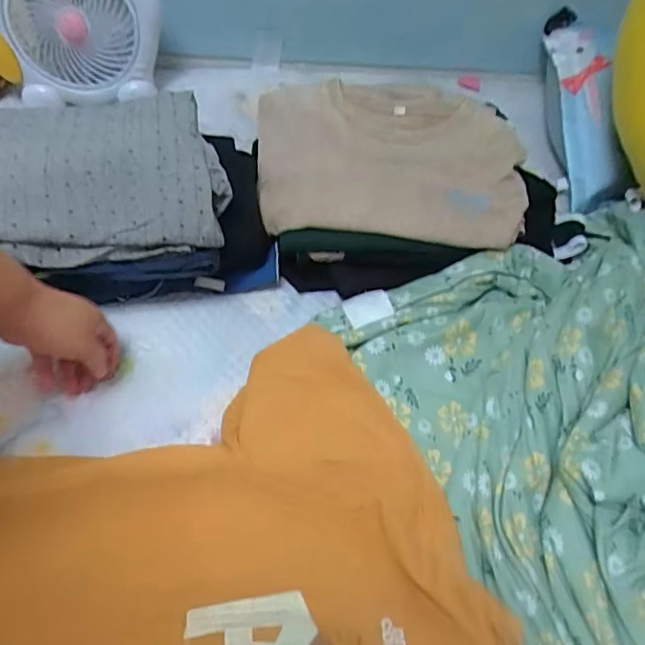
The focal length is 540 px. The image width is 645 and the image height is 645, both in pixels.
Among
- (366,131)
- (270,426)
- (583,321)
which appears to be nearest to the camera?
(270,426)

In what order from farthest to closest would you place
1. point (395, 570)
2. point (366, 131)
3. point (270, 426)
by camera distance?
point (366, 131) > point (270, 426) > point (395, 570)

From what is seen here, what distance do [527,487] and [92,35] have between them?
2.938ft

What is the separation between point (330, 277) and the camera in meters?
0.739

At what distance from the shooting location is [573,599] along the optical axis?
1.662 ft

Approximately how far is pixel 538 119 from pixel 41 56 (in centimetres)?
89.4

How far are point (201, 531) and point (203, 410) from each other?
0.145 metres

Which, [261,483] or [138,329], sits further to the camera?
[138,329]

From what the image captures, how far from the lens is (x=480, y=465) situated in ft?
1.880

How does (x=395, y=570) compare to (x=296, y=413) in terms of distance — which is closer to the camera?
(x=395, y=570)

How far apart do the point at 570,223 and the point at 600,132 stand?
0.177 m

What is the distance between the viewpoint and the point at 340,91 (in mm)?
758

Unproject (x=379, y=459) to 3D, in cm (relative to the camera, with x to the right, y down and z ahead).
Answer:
(6.0, 14.4, 56.7)

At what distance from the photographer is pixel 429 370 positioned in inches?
26.22

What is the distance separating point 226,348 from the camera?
673mm

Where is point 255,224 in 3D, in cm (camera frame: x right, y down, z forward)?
(-9.2, -13.4, 73.9)

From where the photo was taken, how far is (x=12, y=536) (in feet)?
1.644

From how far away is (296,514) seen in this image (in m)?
0.526

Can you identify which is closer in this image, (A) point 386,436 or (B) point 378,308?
(A) point 386,436

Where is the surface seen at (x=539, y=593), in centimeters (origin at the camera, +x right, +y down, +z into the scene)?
(20.1, 25.1, 49.9)

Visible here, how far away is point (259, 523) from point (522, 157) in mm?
628

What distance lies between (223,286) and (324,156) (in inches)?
9.36

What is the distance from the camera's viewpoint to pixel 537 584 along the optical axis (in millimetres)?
504
